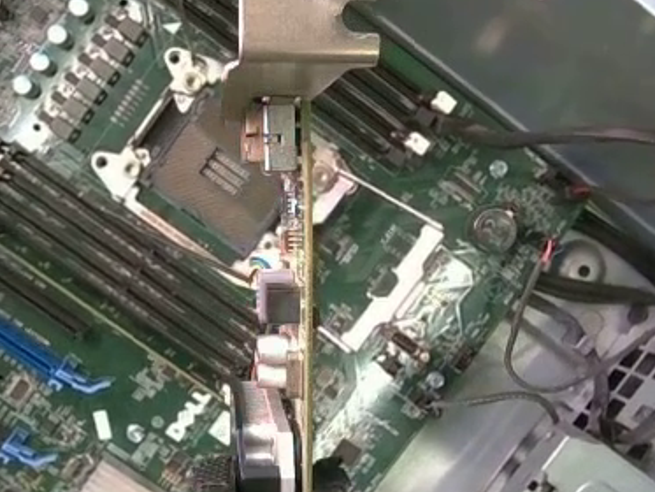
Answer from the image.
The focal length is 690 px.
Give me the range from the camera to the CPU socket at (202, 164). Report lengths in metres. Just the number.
0.305
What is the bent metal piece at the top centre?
An expansion card bracket
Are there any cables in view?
Yes, dark cables run along the right side.
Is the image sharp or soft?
The image is rather soft, with fine details blurred.
